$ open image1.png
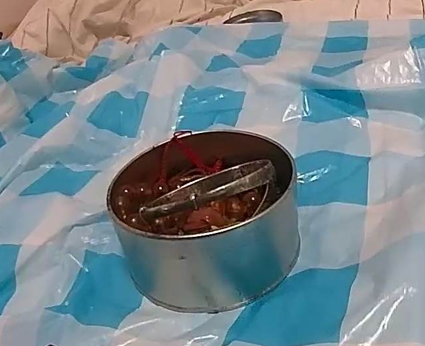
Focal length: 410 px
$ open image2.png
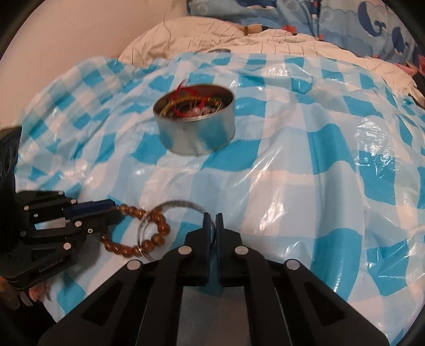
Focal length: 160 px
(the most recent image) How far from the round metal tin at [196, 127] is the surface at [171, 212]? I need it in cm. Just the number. 8.5
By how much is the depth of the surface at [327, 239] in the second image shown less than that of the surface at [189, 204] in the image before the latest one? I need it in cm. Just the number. 12.7
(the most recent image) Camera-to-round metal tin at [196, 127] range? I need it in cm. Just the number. 15.6
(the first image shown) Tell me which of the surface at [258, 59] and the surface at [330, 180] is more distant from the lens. surface at [258, 59]
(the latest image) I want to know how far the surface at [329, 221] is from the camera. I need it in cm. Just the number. 9.0
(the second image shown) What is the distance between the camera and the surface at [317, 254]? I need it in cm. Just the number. 8.5
